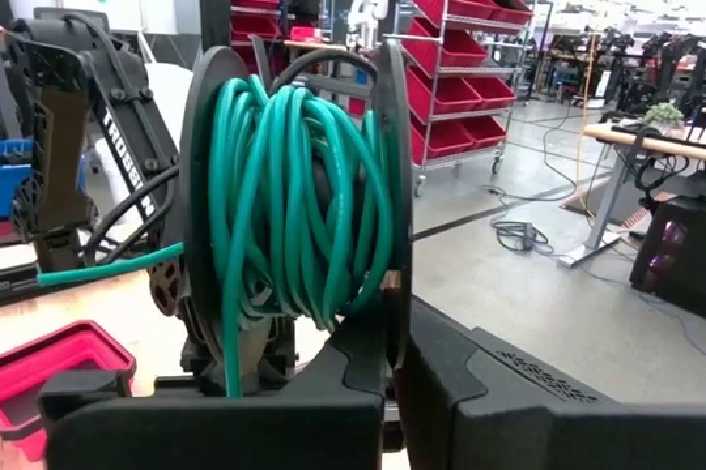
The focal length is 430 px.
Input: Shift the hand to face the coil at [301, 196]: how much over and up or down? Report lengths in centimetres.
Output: left: 2.0, up: 3.2
